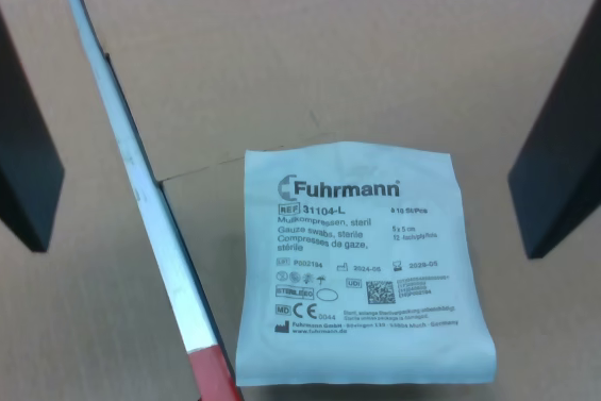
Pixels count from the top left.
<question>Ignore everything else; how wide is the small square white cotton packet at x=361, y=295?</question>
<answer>About 0.068 m across.</answer>
